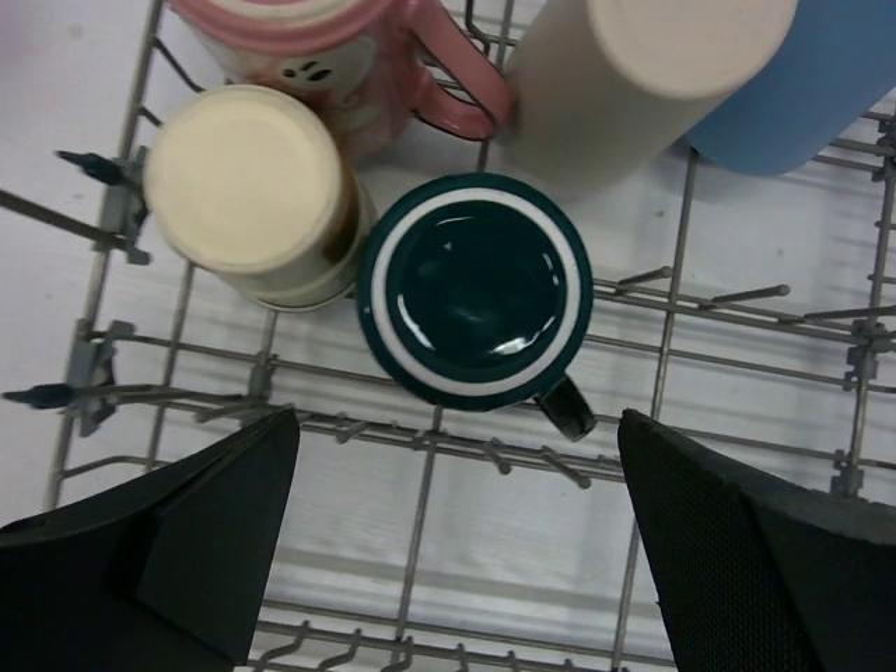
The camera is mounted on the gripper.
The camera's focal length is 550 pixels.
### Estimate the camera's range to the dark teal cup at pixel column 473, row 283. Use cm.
18.4 cm

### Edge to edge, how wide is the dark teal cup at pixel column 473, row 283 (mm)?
78 mm

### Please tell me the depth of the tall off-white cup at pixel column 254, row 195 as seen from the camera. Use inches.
7.1 in

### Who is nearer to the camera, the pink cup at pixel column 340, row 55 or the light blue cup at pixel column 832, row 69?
The pink cup

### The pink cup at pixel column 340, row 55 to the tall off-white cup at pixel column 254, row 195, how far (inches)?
2.0 in

